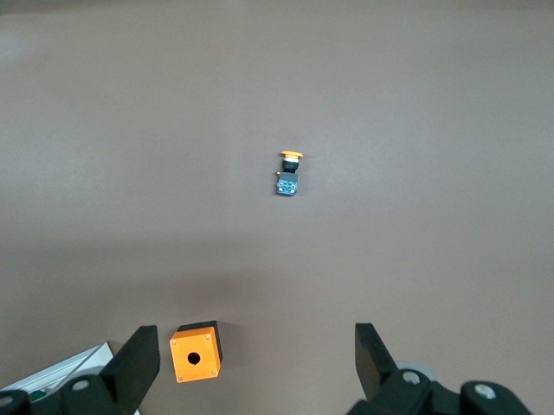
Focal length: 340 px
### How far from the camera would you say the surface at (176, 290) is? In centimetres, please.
About 63 cm

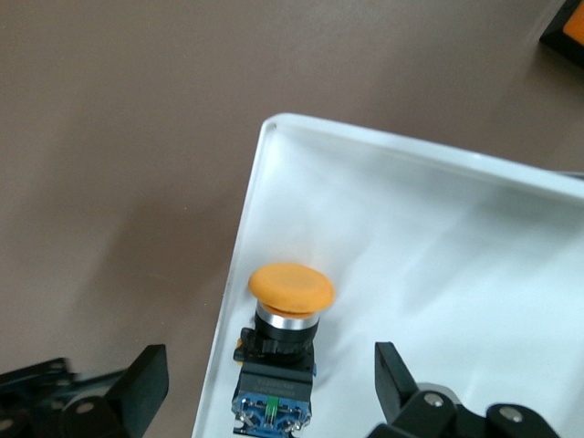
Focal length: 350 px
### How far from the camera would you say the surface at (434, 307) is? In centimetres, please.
About 26 cm

